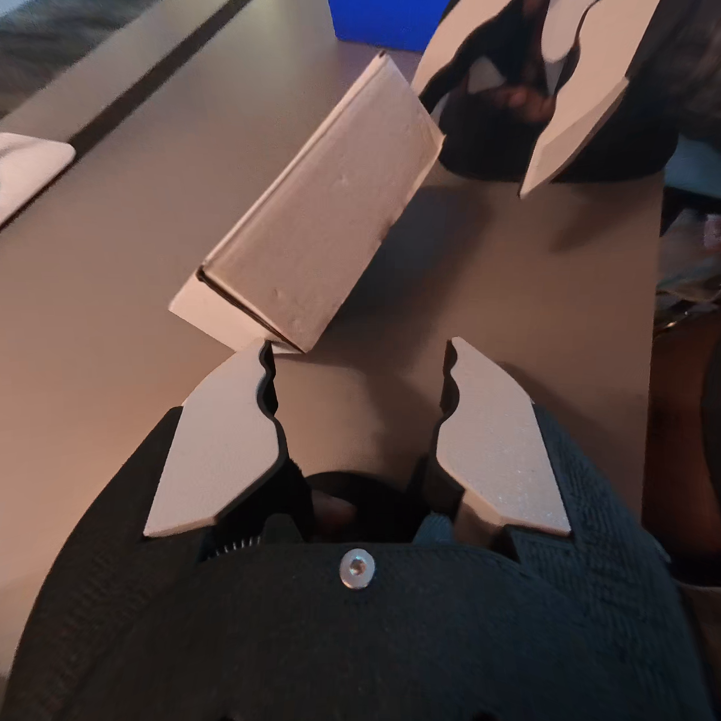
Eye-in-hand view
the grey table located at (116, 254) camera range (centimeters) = 27.3
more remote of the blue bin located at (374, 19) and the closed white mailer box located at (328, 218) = blue bin
